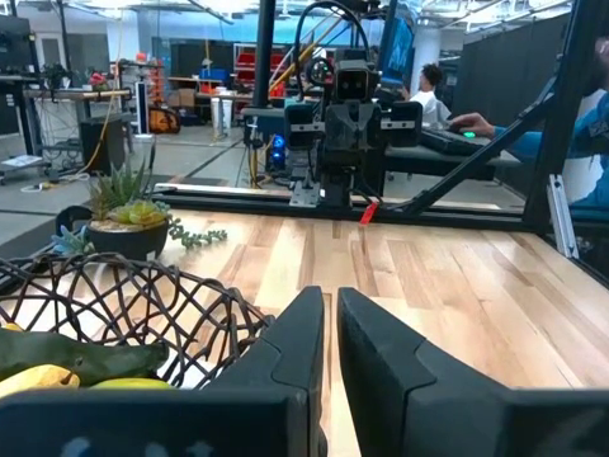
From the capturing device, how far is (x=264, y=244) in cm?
59.8

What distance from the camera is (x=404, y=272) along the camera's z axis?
0.54 m

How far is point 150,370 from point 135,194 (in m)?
0.35

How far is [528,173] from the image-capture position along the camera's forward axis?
777mm

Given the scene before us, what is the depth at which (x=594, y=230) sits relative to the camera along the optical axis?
70.8 centimetres

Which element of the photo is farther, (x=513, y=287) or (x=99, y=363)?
(x=513, y=287)

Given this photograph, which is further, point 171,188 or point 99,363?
point 171,188

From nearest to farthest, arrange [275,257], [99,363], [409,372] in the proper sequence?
1. [409,372]
2. [99,363]
3. [275,257]

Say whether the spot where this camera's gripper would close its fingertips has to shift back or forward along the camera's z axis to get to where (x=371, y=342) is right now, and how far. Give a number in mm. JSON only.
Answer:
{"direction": "back", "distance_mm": 35}

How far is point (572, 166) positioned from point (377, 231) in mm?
355

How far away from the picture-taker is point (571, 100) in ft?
2.19

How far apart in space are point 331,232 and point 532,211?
35.4 centimetres

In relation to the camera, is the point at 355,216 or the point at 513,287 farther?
the point at 355,216

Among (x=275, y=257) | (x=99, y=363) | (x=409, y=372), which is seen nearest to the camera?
(x=409, y=372)

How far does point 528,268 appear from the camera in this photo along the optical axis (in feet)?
1.85

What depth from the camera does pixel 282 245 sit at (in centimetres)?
59.5

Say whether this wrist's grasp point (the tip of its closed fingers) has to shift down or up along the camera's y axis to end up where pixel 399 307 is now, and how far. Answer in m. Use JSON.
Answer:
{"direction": "down", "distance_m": 0.068}

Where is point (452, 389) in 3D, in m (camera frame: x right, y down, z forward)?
(0.021, 0.022, 0.057)

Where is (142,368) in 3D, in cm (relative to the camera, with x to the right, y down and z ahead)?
(-9.9, 8.6, 24.7)

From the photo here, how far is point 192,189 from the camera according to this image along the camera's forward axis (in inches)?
28.93

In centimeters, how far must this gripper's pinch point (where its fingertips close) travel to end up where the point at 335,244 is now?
50.2

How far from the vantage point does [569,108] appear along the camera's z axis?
0.67 meters

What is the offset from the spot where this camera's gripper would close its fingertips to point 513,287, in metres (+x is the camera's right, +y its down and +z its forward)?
(0.250, 0.053, 0.401)

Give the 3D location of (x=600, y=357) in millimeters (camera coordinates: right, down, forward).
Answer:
(280, 122, 391)

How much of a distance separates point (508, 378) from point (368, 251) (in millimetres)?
267

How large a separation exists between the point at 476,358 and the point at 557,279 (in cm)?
23.3

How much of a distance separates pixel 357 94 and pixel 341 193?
19.4 centimetres
